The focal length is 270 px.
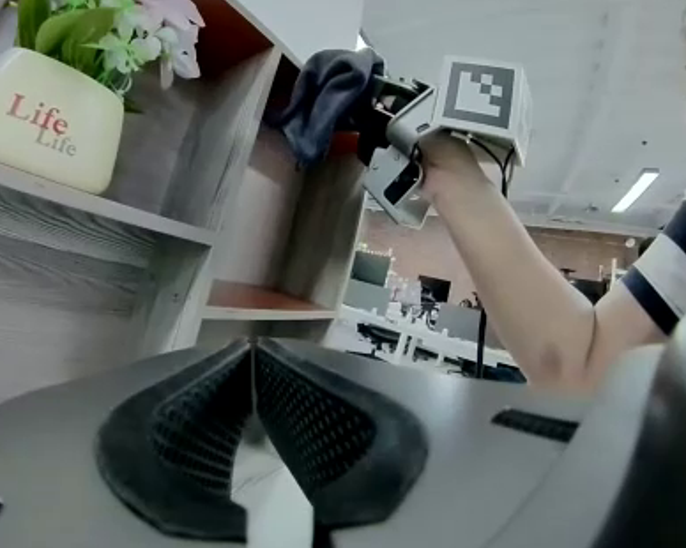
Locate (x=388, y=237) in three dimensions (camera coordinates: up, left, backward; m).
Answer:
(0.658, -0.854, -5.171)

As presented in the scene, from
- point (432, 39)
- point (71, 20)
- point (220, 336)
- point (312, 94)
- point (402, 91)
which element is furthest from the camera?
point (432, 39)

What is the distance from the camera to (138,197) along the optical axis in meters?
0.23

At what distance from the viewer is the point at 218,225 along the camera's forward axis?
0.20m

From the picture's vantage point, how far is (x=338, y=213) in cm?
44.7

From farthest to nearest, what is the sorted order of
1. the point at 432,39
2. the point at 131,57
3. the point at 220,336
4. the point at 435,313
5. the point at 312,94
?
the point at 435,313, the point at 432,39, the point at 220,336, the point at 312,94, the point at 131,57

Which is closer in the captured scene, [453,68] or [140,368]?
[140,368]

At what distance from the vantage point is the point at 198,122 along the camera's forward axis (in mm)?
252

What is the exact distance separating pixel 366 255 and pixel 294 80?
2.39 meters

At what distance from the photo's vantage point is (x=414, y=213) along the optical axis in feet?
0.87

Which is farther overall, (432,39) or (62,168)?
(432,39)

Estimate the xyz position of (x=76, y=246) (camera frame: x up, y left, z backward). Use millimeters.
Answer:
(13, 260, -181)

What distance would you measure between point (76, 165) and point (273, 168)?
0.34 m

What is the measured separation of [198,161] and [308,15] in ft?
1.48

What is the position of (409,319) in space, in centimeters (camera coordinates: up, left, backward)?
(-38.5, -56.3, -240.9)

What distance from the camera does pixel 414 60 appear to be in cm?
188.1

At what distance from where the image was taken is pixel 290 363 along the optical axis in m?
0.10

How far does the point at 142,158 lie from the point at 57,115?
0.523 feet

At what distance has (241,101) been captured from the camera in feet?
0.70

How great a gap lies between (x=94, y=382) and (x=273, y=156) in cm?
42.0

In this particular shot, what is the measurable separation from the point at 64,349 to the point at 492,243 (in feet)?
1.47

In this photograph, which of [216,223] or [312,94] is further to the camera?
[312,94]

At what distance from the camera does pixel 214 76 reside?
0.24 metres
